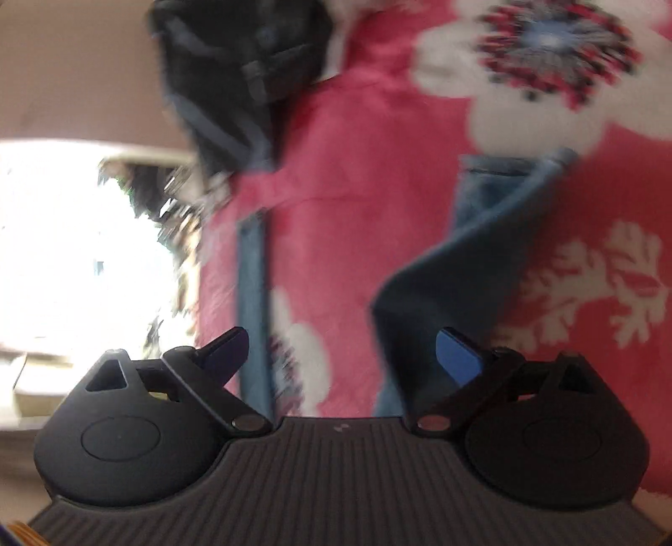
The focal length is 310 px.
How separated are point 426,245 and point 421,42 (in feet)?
0.754

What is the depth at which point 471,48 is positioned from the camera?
0.216 metres

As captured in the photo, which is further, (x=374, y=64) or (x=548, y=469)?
(x=374, y=64)

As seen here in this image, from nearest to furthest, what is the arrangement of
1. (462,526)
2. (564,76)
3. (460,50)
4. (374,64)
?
(462,526) < (564,76) < (460,50) < (374,64)

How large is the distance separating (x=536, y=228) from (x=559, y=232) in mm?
18

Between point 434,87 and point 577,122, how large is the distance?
148mm

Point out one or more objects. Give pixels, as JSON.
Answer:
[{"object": "blanket", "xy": [349, 167]}, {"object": "jeans", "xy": [475, 253]}]

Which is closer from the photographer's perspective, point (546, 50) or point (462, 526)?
point (462, 526)

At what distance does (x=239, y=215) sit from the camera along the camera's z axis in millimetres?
559

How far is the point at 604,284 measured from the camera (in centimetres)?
15.1

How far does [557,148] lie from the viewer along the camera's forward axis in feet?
0.562

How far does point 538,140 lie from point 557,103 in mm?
37

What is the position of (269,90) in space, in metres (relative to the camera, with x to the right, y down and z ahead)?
(-0.104, -0.274, 0.375)

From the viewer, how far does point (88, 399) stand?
5.5 centimetres

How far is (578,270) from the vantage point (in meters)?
0.166

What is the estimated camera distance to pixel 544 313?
18.6cm

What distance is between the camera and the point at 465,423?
62 mm

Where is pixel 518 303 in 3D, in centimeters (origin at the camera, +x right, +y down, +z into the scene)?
(12.7, 1.4, 20.1)
